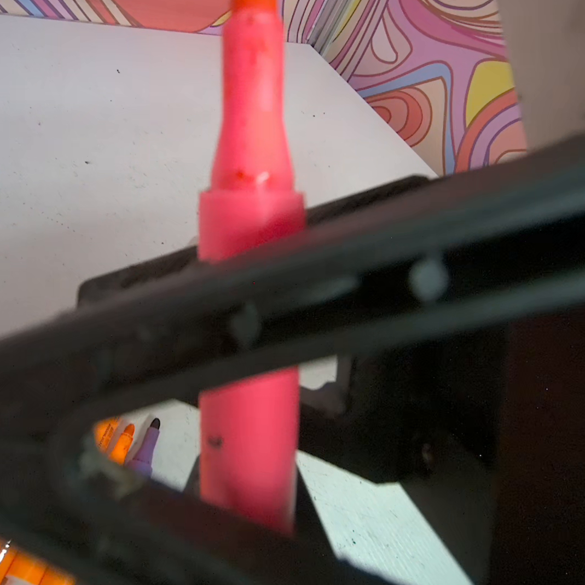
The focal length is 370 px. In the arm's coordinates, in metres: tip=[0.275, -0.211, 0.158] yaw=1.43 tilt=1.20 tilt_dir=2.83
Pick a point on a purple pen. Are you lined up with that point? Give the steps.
Purple pen: pixel (148, 445)
Spot straight below the gripper: (131, 544)
Offset right in the image ≈ 0.000 m
Offset up in the image ≈ 0.043 m
Image right, in the arm's axes = (cos(yaw), sin(yaw)) = (cos(1.43), sin(1.43)) = (0.140, 0.990)
Image up, in the arm's axes = (-sin(yaw), cos(yaw)) = (-0.990, 0.140)
Move = offset right × image right + offset up × image up = 0.000 × (0.140, 0.990) + 0.043 × (-0.990, 0.140) = (-0.043, 0.006) m
Goal = tip + move = (0.275, -0.211) + (-0.043, 0.006) = (0.232, -0.205) m
Length of the move = √((-0.043)² + 0.006²) = 0.043 m
Lined up (within 0.02 m)? 0.043 ≥ 0.02, so no
